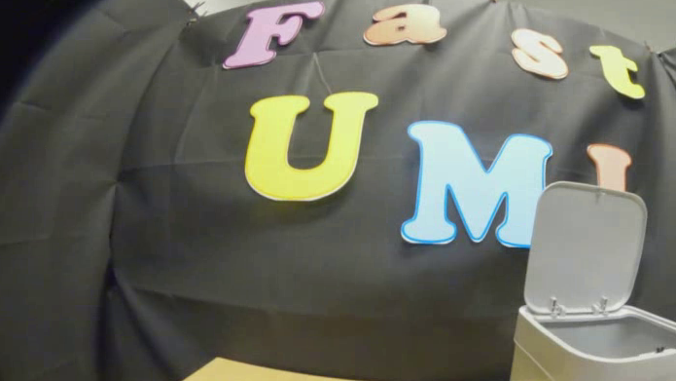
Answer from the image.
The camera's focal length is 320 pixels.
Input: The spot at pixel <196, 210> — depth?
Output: 80.3 cm
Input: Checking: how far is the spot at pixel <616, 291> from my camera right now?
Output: 32.6 cm
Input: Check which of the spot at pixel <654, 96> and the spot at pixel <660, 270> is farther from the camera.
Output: The spot at pixel <654, 96>
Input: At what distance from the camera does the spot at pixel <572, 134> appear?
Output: 66.1 cm
